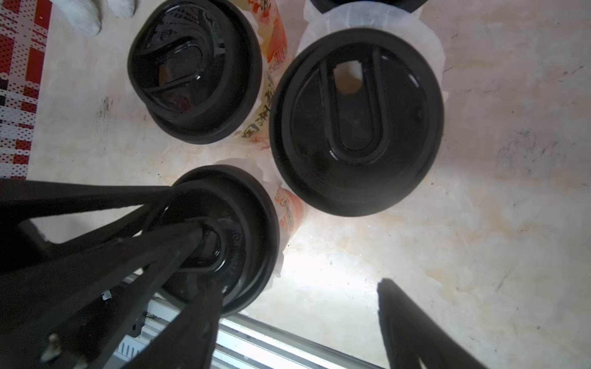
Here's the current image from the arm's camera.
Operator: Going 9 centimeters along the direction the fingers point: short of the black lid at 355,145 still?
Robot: no
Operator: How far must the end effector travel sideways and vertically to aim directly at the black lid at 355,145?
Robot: right: 2.8 centimeters, up: 5.7 centimeters
